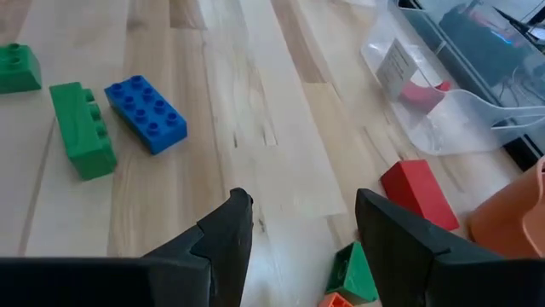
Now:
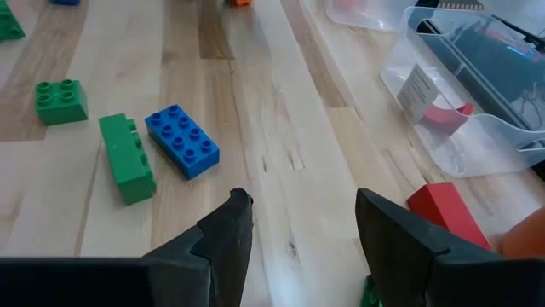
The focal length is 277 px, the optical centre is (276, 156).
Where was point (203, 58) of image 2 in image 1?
[174, 27]
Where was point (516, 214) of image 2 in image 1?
[486, 192]
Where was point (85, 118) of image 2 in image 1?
[38, 87]
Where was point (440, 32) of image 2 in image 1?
[422, 7]
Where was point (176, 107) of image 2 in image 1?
[140, 77]
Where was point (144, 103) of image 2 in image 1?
[106, 73]
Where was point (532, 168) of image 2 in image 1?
[504, 147]
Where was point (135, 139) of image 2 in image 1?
[92, 110]
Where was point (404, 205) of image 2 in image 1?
[378, 183]
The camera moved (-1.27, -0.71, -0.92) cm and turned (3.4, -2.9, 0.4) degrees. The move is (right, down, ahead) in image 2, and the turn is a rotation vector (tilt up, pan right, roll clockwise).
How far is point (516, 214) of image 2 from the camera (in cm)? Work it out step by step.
In image 1: (486, 192)
Lens distortion: small
Without the rotation = (486, 192) rotated by (-3.4, 2.9, -0.4) degrees = (512, 209)
Parallax in y = 209 − 214 = -5 px, too small to triangulate
Depth by eye ≈ 26.9 cm
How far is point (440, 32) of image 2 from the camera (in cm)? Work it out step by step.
In image 1: (422, 7)
Lens distortion: small
Without the rotation = (422, 7) rotated by (-3.4, 2.9, -0.4) degrees = (435, 23)
Parallax in y = 23 − 32 = -9 px, too small to triangulate
Depth by eye ≈ 41.3 cm
